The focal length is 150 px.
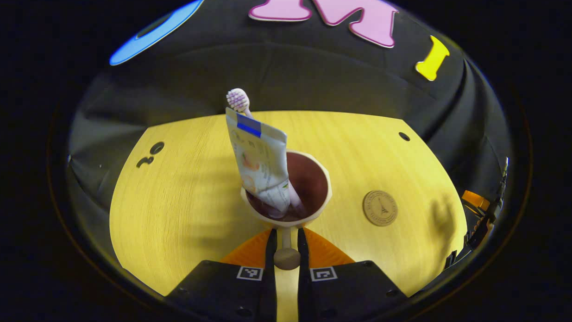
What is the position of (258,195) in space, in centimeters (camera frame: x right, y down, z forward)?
(-2.2, 3.1, 11.2)

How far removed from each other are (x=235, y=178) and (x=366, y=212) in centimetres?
26.5

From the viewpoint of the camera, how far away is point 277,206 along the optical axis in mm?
123

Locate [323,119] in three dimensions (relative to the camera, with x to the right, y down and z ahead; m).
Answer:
(0.113, -0.143, 0.426)

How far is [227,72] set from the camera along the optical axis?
0.256 m

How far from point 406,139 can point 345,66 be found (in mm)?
381

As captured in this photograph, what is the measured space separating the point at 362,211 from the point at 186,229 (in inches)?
12.95

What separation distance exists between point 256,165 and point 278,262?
0.273 ft

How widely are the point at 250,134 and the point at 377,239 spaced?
0.288 m

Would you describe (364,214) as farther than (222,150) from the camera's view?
No

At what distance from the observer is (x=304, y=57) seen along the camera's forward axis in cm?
24.4

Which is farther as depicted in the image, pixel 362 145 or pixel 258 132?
pixel 362 145

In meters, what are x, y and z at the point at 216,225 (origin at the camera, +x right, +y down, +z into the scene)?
(-0.117, 0.123, 0.208)

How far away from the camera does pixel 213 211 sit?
0.225 m

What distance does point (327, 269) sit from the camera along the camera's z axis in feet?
0.202

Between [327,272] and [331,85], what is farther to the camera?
[331,85]

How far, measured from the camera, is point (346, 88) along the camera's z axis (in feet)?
1.080

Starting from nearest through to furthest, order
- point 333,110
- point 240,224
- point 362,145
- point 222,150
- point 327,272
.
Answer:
point 327,272
point 240,224
point 222,150
point 362,145
point 333,110

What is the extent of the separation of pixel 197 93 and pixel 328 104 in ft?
1.179

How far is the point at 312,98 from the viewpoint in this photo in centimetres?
36.5

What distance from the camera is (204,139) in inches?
13.43

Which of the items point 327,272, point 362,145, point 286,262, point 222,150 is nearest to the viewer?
point 327,272

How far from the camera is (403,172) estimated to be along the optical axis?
1.013 ft
